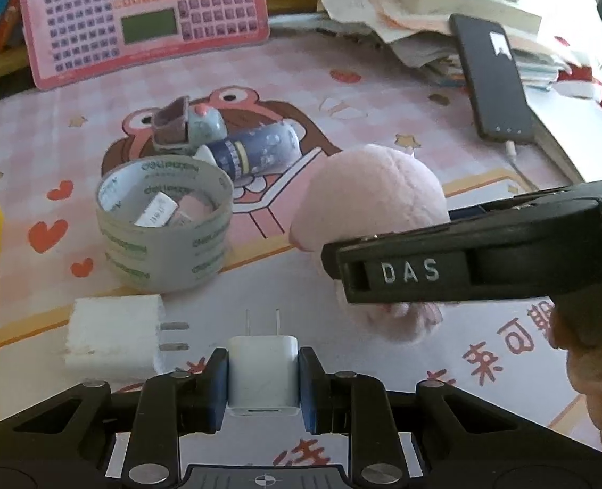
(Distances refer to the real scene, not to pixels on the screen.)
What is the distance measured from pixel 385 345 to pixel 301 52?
15.79 inches

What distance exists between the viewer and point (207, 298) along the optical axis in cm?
23.3

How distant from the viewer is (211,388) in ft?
0.319

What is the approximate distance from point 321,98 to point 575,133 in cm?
32.9

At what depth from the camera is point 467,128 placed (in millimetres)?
395

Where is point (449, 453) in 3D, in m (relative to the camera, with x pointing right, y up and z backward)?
(0.028, -0.038, -0.063)

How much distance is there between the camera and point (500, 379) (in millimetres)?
215

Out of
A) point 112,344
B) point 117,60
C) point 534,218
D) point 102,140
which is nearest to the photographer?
point 534,218

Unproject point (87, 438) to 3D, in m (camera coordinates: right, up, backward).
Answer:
(-0.042, -0.039, -0.065)

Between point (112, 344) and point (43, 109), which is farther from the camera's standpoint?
point (43, 109)

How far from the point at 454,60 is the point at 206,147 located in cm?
33.6

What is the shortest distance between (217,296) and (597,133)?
0.537 meters

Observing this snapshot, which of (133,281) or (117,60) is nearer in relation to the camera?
(133,281)

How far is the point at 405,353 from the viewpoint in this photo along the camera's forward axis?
222 mm

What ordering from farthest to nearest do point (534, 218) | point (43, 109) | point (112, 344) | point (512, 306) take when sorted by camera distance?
point (43, 109) → point (512, 306) → point (112, 344) → point (534, 218)

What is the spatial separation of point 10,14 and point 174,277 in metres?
0.503

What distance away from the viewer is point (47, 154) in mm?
314

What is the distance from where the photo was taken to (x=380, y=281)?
0.416 ft

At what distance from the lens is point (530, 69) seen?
0.453 m

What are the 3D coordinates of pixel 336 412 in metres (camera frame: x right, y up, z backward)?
(0.009, -0.041, -0.092)

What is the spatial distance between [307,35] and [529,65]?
31.9cm

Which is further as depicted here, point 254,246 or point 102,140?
point 102,140

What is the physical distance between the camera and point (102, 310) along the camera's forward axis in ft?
0.625
